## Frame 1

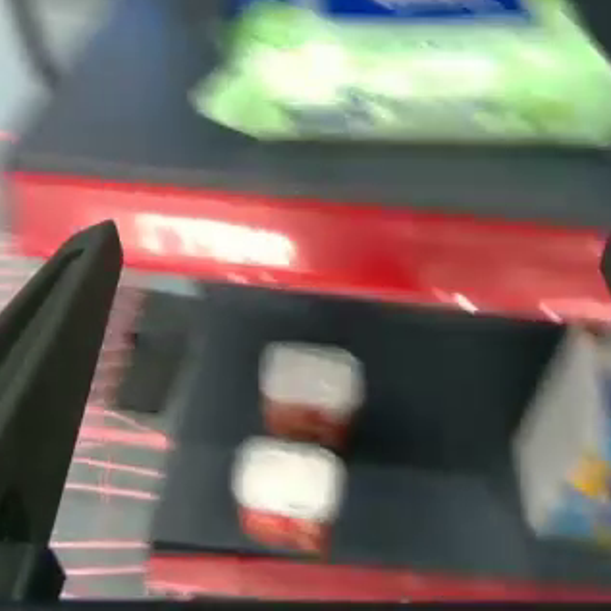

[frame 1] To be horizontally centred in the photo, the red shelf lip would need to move left.
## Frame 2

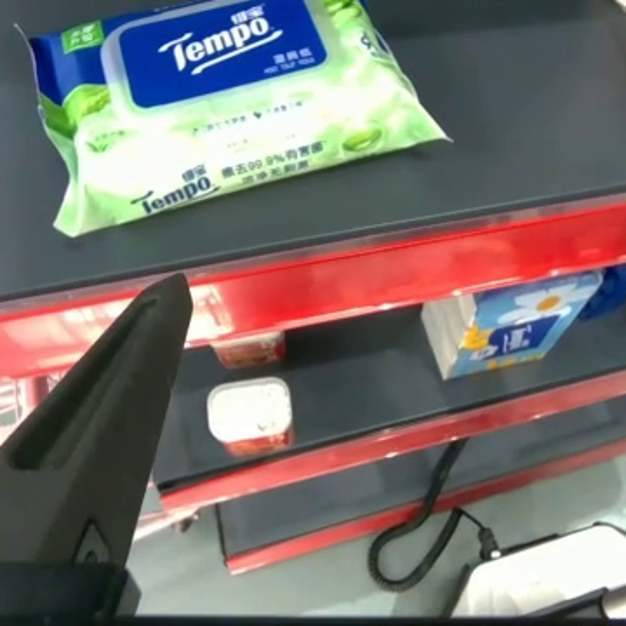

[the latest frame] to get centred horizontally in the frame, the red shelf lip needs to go right.
